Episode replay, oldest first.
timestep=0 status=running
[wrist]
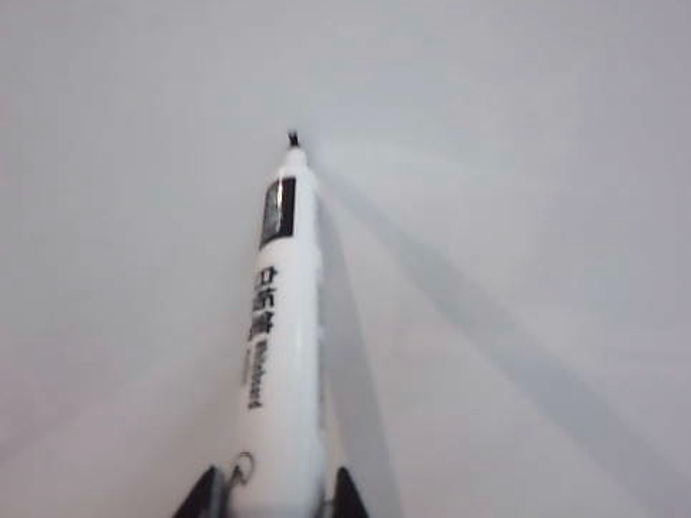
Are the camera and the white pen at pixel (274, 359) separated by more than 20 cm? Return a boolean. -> false
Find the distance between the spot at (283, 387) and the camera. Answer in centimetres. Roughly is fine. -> around 11 cm
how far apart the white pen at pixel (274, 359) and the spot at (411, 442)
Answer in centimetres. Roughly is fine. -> around 11 cm
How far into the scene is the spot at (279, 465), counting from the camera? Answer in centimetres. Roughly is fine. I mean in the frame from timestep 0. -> around 9 cm
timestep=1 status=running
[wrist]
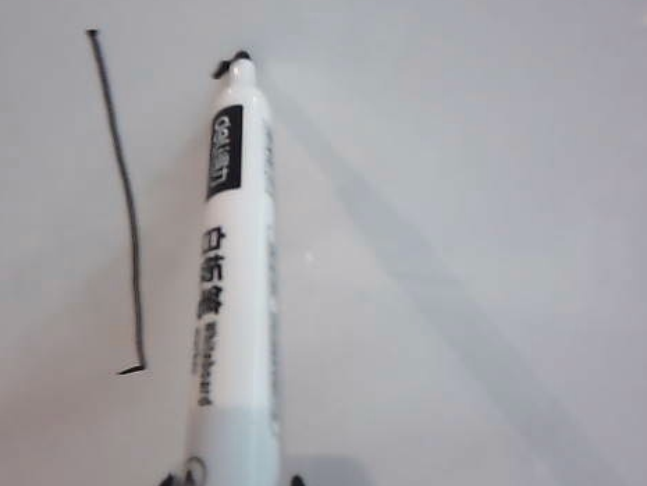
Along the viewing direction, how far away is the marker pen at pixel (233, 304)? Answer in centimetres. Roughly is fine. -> around 11 cm
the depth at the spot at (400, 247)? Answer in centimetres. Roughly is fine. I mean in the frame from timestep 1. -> around 18 cm
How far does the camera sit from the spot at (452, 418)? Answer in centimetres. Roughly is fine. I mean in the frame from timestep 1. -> around 20 cm
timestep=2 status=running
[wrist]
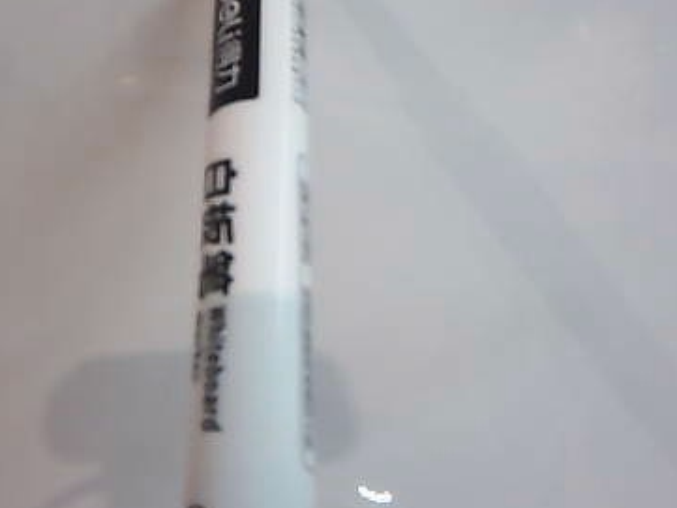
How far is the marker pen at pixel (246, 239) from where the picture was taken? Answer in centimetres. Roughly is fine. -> around 11 cm
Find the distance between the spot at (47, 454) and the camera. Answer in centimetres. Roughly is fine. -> around 26 cm
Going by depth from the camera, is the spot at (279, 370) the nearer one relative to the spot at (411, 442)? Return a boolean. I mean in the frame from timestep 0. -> true
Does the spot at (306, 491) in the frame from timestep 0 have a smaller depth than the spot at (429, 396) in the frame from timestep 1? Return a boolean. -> true
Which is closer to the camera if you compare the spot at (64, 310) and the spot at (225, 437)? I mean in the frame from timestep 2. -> the spot at (225, 437)
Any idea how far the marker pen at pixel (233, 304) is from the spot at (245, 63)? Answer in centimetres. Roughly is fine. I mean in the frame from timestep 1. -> around 8 cm
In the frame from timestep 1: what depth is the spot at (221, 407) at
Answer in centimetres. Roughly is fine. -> around 10 cm
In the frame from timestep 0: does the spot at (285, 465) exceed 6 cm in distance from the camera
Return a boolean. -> true
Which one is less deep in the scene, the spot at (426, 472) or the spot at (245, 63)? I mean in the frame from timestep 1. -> the spot at (245, 63)
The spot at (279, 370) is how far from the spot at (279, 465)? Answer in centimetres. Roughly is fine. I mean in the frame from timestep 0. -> around 2 cm
